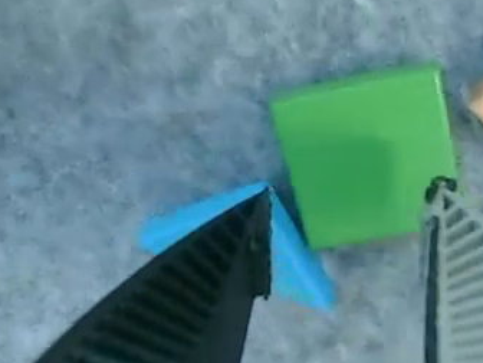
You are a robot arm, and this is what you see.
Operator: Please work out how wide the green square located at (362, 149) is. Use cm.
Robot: ~3 cm.
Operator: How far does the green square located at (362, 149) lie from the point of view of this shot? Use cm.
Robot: ~13 cm.
